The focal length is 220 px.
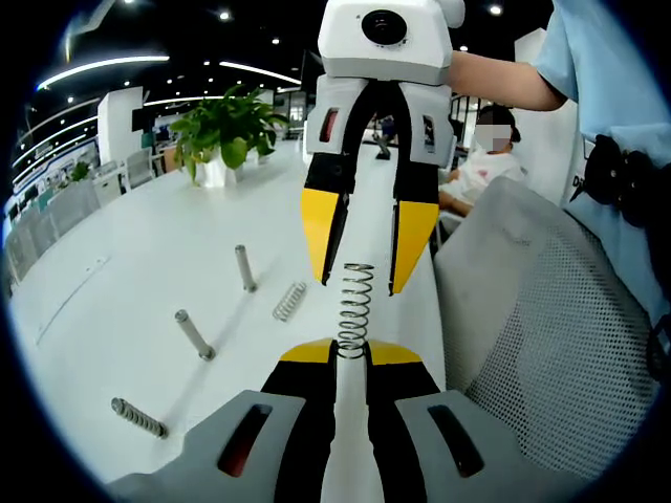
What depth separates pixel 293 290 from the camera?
236 mm

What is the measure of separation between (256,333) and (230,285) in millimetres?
85

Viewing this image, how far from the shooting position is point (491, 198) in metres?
0.237

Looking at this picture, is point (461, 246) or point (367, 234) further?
point (367, 234)

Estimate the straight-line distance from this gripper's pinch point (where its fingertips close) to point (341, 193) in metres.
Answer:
0.087

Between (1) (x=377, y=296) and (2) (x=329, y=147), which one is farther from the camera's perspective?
(1) (x=377, y=296)

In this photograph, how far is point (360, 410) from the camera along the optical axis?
0.446 ft

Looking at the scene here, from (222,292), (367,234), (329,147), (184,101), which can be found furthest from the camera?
(184,101)

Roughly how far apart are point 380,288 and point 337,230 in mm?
158

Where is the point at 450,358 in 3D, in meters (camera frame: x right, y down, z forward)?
(0.110, 0.119, 0.190)

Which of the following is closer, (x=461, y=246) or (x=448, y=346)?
(x=448, y=346)

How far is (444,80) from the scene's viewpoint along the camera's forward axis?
0.329ft

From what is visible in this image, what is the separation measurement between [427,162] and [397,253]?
52 millimetres

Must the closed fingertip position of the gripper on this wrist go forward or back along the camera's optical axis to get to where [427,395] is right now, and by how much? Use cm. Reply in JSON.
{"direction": "back", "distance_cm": 5.6}

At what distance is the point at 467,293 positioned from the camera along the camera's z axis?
0.221 meters

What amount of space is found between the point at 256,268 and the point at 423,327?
0.713ft

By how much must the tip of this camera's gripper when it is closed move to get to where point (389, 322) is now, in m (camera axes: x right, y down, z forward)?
(0.043, 0.022, 0.100)

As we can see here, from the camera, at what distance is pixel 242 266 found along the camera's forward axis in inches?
8.78

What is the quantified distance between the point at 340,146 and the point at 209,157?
1.924ft

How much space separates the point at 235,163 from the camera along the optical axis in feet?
1.683

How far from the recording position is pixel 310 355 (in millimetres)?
90

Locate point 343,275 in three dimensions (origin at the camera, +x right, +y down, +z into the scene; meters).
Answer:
(-0.001, 0.038, 0.278)

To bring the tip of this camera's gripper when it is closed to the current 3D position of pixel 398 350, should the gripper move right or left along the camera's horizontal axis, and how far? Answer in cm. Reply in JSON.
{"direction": "right", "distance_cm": 2.3}

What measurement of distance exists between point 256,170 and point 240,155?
0.268 m

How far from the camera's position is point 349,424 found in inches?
4.92

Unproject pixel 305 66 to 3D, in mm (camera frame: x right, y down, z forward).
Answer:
(-299, -1376, 1284)

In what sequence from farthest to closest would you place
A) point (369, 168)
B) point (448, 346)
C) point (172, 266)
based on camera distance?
1. point (369, 168)
2. point (172, 266)
3. point (448, 346)
